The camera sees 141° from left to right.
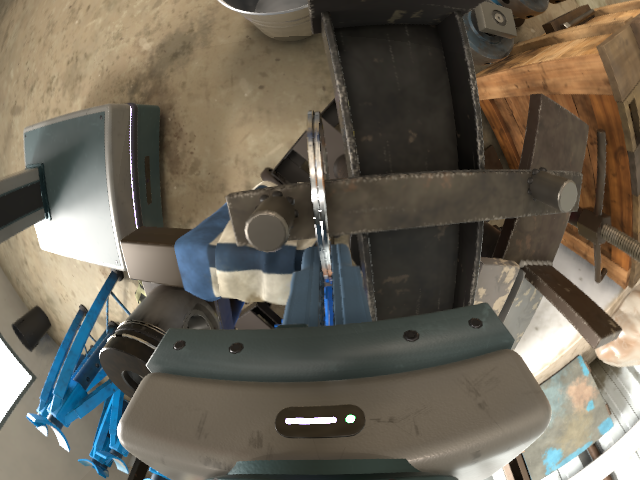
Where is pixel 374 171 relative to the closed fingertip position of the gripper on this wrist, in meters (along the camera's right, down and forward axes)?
(0.034, -0.061, 0.015)

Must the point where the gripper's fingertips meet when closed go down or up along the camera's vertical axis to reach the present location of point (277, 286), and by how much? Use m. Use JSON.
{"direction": "down", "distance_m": 0.033}

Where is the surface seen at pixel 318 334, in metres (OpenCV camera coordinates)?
(0.000, 0.027, 0.072)

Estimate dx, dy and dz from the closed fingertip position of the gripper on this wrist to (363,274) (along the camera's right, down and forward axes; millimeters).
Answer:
(29, 15, 36)

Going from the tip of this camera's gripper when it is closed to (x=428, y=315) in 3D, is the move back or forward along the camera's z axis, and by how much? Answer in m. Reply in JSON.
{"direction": "back", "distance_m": 0.091}

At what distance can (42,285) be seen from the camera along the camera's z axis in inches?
36.69

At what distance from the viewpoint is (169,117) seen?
2.066 feet

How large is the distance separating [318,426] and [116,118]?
0.679 metres

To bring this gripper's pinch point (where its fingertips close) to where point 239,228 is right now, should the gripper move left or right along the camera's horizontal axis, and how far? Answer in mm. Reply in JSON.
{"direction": "left", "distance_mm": 54}

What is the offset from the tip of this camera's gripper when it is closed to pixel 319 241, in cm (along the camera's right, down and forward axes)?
(-0.5, -1.1, -3.2)

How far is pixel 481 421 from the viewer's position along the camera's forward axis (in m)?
0.037

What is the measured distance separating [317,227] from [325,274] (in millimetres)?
35

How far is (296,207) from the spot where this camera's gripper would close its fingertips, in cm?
3.8

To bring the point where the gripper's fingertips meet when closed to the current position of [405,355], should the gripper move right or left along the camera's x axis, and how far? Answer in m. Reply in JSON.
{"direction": "right", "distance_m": 0.017}

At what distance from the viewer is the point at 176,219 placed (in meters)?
0.760

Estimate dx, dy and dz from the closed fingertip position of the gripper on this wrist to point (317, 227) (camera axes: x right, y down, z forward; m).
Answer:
(-0.006, -0.018, -0.036)

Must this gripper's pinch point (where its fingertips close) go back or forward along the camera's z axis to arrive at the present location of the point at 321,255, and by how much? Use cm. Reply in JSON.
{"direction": "back", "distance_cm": 2.7}

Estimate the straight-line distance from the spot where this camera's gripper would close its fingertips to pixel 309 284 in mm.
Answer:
46

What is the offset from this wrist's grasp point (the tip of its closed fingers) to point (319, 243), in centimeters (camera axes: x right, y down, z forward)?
(-0.5, -1.0, -3.2)
